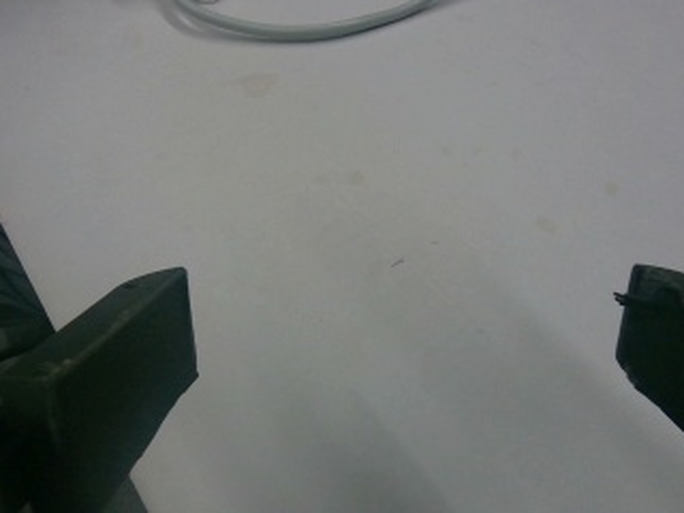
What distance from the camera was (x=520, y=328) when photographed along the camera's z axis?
183 mm

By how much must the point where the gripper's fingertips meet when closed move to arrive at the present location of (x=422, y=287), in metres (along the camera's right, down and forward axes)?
(0.019, 0.007, 0.082)

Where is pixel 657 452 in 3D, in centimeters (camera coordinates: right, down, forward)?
(11.0, 6.8, 15.6)

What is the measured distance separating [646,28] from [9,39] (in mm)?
403

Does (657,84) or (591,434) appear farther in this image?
(657,84)

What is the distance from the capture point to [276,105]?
0.837 ft

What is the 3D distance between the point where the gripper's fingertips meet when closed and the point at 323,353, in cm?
7.7

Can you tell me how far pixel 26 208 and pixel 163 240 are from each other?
0.068m

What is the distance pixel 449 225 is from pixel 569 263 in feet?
0.179

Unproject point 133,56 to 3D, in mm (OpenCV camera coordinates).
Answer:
(-123, -119, 280)

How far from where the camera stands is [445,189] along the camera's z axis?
0.729ft

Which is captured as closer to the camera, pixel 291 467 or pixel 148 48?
pixel 291 467

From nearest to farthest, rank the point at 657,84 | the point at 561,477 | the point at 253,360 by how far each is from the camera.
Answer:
the point at 561,477 < the point at 253,360 < the point at 657,84

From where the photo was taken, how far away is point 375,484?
0.155 m

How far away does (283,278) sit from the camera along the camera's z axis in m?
0.197

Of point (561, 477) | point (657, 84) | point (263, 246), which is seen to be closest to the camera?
point (561, 477)

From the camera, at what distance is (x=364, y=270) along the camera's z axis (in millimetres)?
199

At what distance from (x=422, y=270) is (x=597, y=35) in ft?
0.713

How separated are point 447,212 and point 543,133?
0.257 feet

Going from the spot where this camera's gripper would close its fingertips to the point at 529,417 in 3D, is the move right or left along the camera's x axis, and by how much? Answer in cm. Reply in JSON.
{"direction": "right", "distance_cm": 5.3}

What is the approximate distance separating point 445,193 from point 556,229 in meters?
0.053

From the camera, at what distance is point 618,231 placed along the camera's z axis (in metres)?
0.206

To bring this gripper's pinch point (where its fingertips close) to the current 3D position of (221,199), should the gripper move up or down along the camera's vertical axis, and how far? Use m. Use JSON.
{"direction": "up", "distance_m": 0.033}

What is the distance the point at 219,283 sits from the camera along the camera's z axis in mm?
197

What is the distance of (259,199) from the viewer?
0.220m

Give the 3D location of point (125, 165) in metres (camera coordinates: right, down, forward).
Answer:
(-0.106, -0.045, 0.233)

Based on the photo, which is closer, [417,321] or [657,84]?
[417,321]
